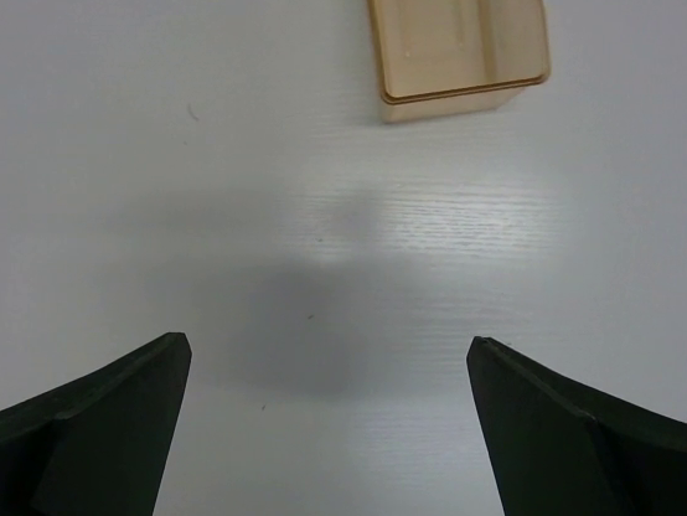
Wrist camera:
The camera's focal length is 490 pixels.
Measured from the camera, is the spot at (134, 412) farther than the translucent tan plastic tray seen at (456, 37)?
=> no
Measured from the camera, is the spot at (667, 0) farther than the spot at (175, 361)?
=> yes
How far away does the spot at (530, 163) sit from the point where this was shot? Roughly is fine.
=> roughly 30 cm
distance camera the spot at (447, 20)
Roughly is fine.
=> roughly 29 cm
